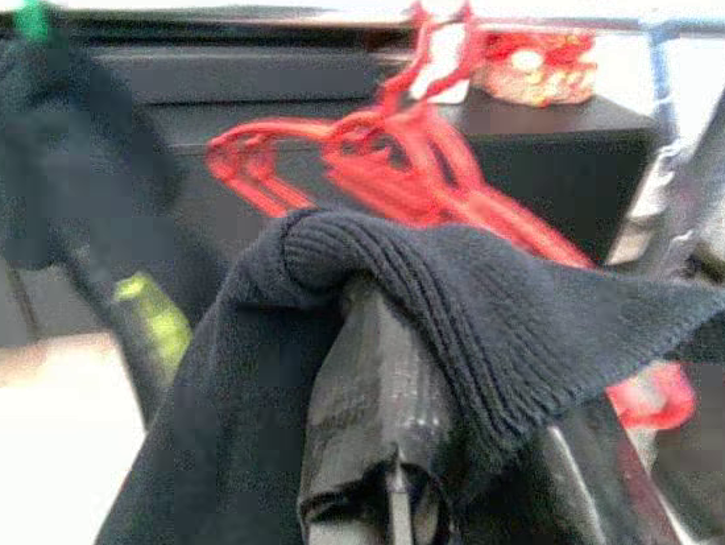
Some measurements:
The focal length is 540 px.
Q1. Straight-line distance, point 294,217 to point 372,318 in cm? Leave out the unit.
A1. 2.6

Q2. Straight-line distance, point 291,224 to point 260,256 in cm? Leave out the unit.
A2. 0.8

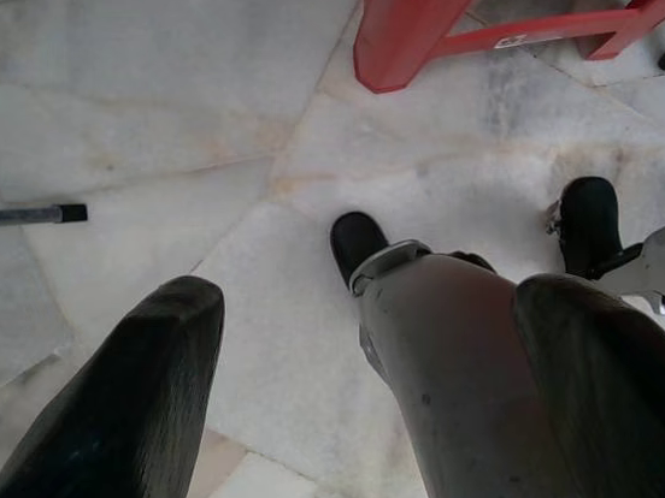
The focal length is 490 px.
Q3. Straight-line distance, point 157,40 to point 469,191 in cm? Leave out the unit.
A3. 43.0

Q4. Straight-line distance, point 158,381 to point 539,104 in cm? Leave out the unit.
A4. 65.1

